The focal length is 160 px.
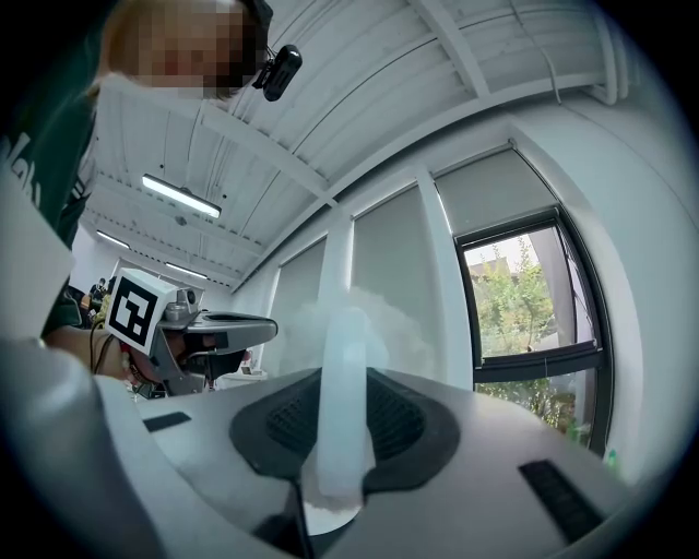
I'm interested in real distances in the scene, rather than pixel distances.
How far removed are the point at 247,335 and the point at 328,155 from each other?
180.3 centimetres

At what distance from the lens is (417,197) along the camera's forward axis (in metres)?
1.216

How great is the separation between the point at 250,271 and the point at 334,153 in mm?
3197

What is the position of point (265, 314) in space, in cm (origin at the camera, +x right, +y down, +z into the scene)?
(-137.2, 48.9, 248.4)

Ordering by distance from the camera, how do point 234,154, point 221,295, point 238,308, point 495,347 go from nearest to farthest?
1. point 495,347
2. point 234,154
3. point 238,308
4. point 221,295

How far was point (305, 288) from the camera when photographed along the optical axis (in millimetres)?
1960

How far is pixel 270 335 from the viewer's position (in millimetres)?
186

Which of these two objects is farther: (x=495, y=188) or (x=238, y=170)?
(x=238, y=170)

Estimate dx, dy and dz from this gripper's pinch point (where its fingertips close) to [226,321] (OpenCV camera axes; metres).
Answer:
(-0.137, -0.011, 0.057)

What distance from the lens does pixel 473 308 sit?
0.794 m

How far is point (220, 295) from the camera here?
489.8 cm

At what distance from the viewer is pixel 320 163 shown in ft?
4.800

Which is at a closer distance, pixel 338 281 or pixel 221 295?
pixel 338 281

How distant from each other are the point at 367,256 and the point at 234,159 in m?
1.821

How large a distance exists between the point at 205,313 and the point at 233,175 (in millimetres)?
2263

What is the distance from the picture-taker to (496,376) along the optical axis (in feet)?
2.009

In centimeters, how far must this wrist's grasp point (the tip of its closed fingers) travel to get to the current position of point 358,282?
128.4

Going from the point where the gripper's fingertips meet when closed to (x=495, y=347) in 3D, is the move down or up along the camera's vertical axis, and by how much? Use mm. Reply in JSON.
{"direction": "down", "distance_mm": 279}

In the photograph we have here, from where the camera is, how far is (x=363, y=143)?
4.119ft

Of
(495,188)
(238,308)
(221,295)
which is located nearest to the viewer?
(495,188)

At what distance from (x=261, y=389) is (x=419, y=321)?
977 millimetres

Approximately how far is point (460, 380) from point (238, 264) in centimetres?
451.1

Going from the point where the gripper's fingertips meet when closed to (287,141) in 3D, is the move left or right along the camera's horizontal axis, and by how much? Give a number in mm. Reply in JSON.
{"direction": "left", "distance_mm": 598}

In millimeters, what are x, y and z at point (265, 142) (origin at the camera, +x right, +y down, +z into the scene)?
(-798, -1333, 1173)

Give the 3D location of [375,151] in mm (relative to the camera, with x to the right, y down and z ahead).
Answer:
(205, -1147, 1195)

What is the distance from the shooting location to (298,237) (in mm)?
2271

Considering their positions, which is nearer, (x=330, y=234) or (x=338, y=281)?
(x=338, y=281)
